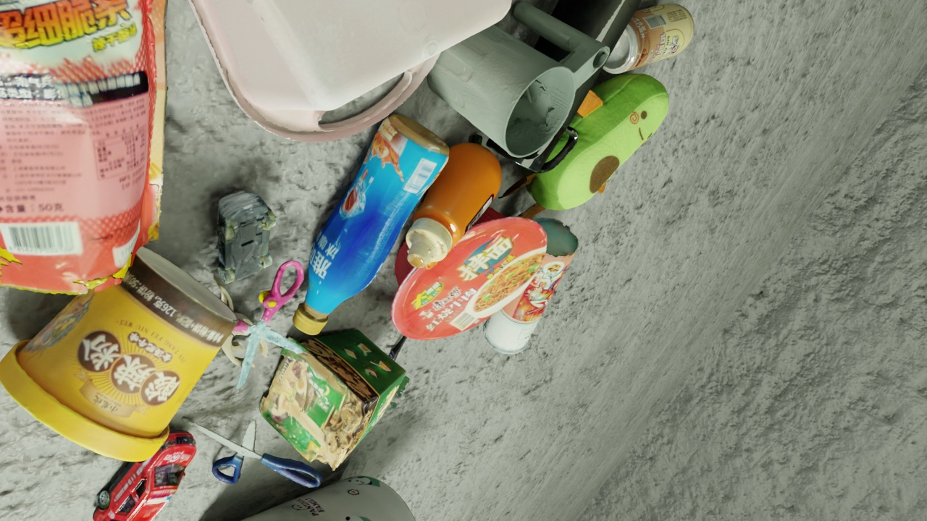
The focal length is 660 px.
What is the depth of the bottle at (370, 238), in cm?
60.2
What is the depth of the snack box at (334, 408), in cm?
72.5
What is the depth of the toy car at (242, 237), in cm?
52.8
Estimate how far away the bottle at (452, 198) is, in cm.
62.7
